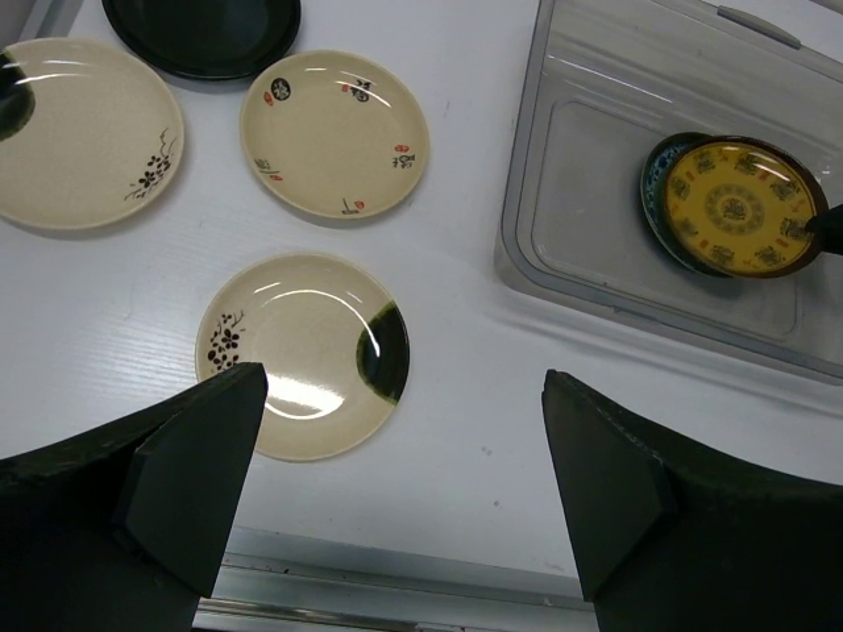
If the two vertical halves of the frame changed places, would the black plate near (198, 21) be found to the right of the centre line?
Answer:
yes
Say someone nudges the teal-patterned plate near (655, 198) straight toward the middle of the picture. Would it slide right or left?
Answer:
left
If the image were flipped top to bottom before planning, on which side, left or right, would the black plate near (198, 21) appear?
Answer:
left
Turning the picture 90 degrees clockwise into portrait, which half would hold the teal-patterned plate near (655, 198), the bottom or top?
Answer:
bottom
